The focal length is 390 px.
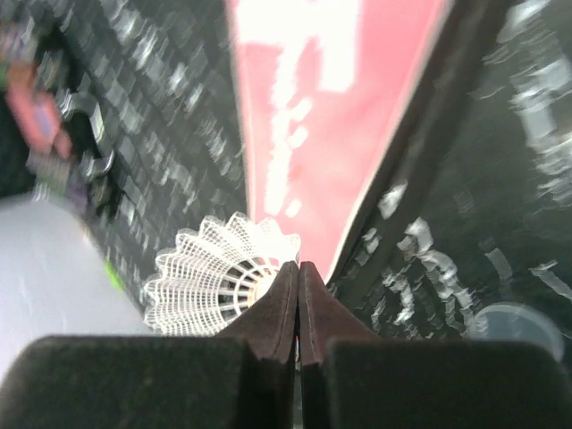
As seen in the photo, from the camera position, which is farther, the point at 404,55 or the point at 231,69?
the point at 231,69

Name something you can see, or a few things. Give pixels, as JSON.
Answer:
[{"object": "shuttlecock", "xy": [219, 273]}]

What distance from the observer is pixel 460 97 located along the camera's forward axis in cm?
24.8

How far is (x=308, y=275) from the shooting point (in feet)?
0.402

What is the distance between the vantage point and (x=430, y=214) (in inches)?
11.90

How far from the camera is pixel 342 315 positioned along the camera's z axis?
9.0cm

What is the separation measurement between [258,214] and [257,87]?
131mm

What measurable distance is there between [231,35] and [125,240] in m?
0.492

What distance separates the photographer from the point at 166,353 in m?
0.034

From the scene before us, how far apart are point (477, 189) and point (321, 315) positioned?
225mm

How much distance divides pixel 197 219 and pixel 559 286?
0.409 metres

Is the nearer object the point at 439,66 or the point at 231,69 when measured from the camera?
the point at 439,66

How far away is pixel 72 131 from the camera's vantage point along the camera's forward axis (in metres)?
0.555

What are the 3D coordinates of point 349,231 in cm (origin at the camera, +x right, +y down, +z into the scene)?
(5.7, 1.6, 34.6)

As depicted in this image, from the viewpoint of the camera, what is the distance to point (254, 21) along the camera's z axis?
302 mm

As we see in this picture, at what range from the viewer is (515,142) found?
0.787 ft

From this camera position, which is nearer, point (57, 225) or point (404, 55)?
point (404, 55)

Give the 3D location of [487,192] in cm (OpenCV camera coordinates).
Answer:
(14.3, -1.5, 26.6)
